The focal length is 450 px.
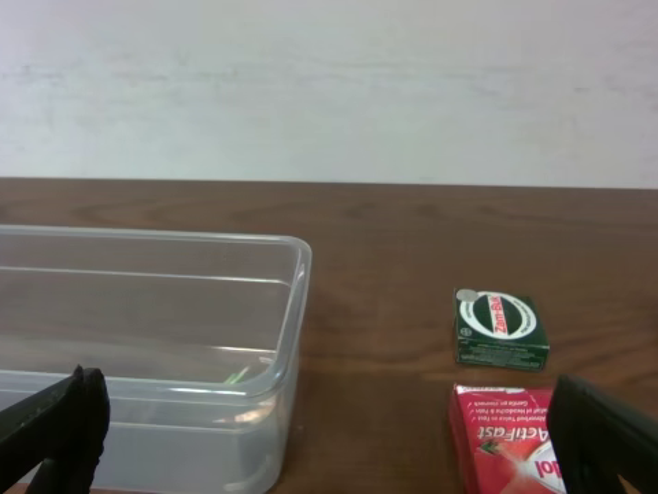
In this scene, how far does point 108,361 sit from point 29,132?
0.429 m

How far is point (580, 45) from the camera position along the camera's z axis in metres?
0.508

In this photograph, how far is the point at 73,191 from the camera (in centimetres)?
58.6

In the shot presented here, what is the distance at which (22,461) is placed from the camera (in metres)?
0.070

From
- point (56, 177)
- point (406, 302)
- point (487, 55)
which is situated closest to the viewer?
point (406, 302)

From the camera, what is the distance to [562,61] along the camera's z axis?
51.7 cm

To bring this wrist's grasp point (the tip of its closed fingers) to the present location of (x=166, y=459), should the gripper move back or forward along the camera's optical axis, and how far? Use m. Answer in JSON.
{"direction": "forward", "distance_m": 0.131}

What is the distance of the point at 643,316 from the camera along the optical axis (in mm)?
373

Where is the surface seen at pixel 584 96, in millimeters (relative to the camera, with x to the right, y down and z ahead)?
(311, -183, 537)

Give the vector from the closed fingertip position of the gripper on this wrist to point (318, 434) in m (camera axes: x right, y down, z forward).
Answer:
(-0.006, 0.083, 0.184)

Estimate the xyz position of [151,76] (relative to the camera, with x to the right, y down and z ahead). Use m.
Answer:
(-0.219, -0.211, 0.544)

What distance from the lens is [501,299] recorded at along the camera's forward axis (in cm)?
34.2

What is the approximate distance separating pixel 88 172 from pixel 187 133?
0.528 feet

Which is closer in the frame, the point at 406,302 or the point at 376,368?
the point at 376,368

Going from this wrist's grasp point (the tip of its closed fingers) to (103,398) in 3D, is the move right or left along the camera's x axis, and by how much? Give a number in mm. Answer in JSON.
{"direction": "left", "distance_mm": 48}

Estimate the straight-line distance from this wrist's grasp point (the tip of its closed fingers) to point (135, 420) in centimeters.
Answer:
15.2

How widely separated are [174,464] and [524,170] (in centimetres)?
53.8

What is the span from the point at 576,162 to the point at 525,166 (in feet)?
0.212

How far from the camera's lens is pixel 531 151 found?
1.884 feet

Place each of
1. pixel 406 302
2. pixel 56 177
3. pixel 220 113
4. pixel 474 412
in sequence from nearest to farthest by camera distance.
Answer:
pixel 474 412
pixel 406 302
pixel 220 113
pixel 56 177

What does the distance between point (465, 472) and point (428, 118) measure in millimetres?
429

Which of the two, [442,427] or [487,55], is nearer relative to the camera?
[442,427]

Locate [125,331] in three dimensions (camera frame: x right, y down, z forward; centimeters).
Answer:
(-15.5, 6.4, 33.8)

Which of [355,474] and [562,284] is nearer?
[355,474]

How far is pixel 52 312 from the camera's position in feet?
1.088

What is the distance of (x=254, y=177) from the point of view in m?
0.608

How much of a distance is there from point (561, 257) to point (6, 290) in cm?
49.1
